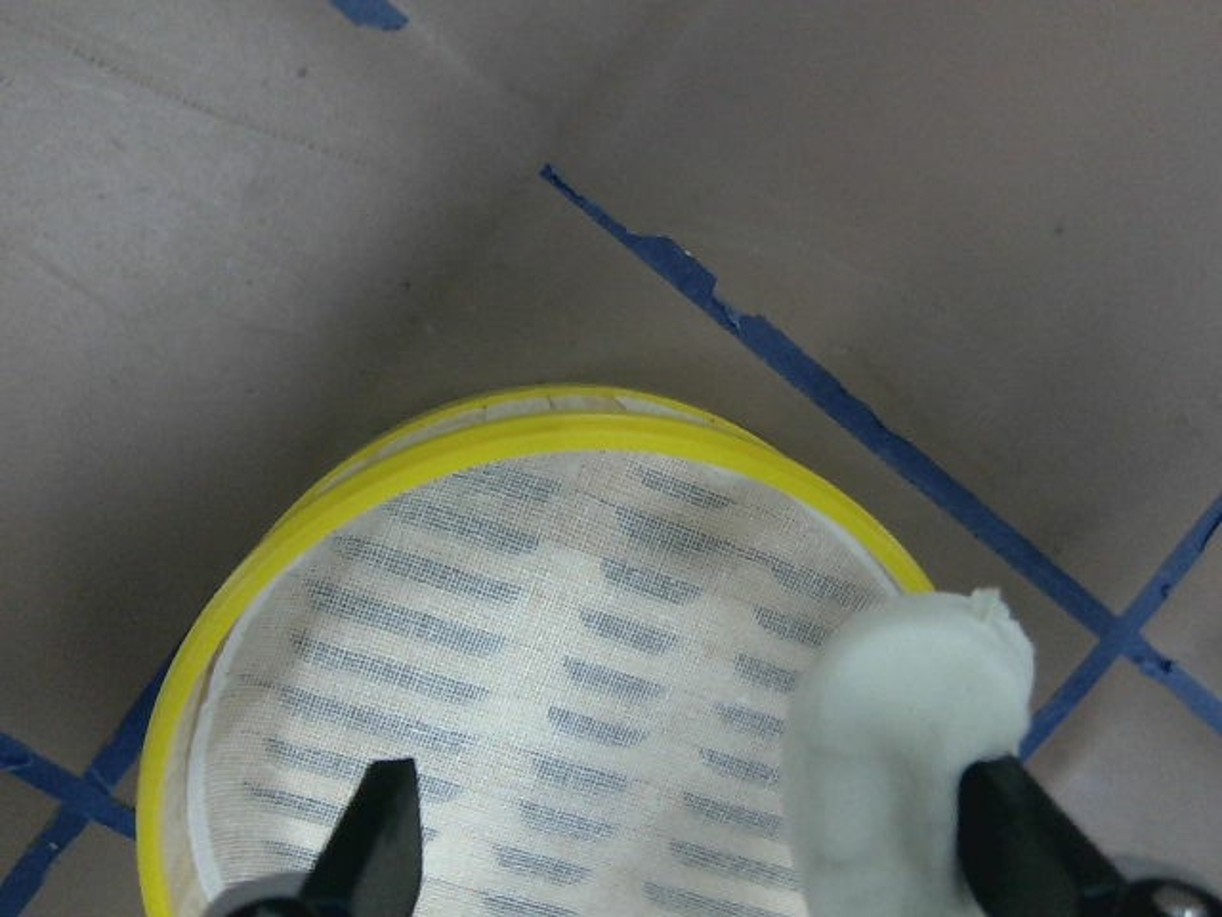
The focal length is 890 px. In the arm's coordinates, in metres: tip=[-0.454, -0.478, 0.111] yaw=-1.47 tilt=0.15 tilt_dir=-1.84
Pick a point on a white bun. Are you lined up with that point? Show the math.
White bun: pixel (907, 746)
Where the gripper would land: (616, 612)
Gap right in the image ≈ 0.046 m
Gap up in the image ≈ -0.002 m
Image right, in the arm's axes = (cos(yaw), sin(yaw)) = (cos(-1.47), sin(-1.47)) = (0.101, -0.995)
Image up, in the arm's axes = (-sin(yaw), cos(yaw)) = (0.995, 0.101)
Move = gap right * image right + gap up * image up = 0.046 * (0.101, -0.995) + (-0.002) * (0.995, 0.101) = (0.003, -0.046) m
Goal = tip + move = (-0.454, -0.478) + (0.003, -0.046) = (-0.451, -0.524) m
Length of the move = sqrt(0.003^2 + (-0.046)^2) = 0.046 m
Lined up (within 0.02 m)? 0.046 >= 0.02, so no
